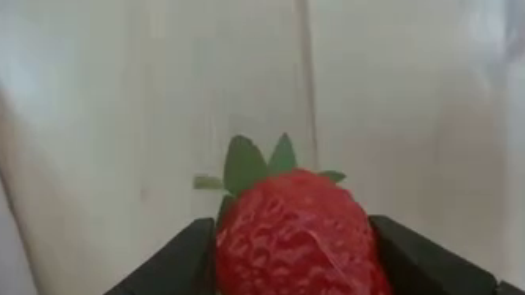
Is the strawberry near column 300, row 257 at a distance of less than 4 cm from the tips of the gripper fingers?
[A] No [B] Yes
B
